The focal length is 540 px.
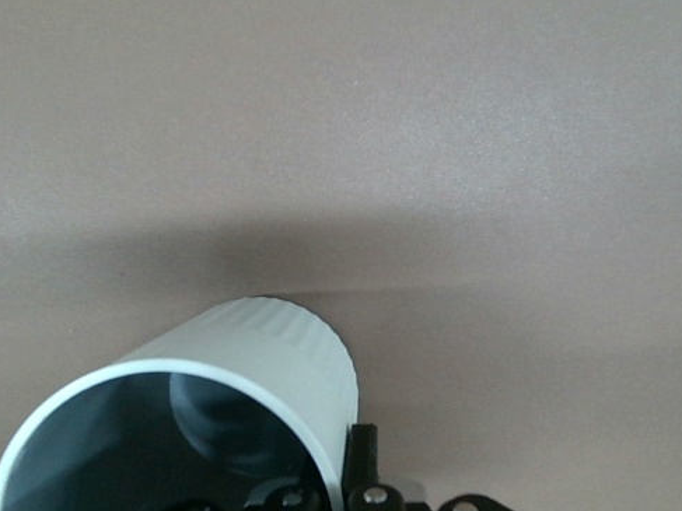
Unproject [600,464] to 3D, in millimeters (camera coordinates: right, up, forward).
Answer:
(105, -85, 211)

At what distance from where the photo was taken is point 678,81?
0.193 m

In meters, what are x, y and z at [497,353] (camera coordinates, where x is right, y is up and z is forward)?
(0.062, -0.039, 0.209)

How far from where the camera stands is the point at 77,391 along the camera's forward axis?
129 millimetres

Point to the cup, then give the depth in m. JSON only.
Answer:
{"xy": [175, 458], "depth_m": 0.207}

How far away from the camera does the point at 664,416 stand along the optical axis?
20.7cm

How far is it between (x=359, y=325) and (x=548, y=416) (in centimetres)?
8.4

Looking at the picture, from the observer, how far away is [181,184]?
213 millimetres

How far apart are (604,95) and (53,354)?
23.7cm

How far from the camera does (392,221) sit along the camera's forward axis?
0.207 metres

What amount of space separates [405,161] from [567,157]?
0.062 meters

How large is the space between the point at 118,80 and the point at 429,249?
5.28 inches

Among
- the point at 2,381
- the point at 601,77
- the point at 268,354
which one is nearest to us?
the point at 268,354

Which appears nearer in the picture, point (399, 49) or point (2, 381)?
point (399, 49)

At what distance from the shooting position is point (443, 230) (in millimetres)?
206

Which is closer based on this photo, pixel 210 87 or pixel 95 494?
pixel 95 494

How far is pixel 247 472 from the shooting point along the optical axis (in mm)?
219

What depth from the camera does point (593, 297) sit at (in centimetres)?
20.4
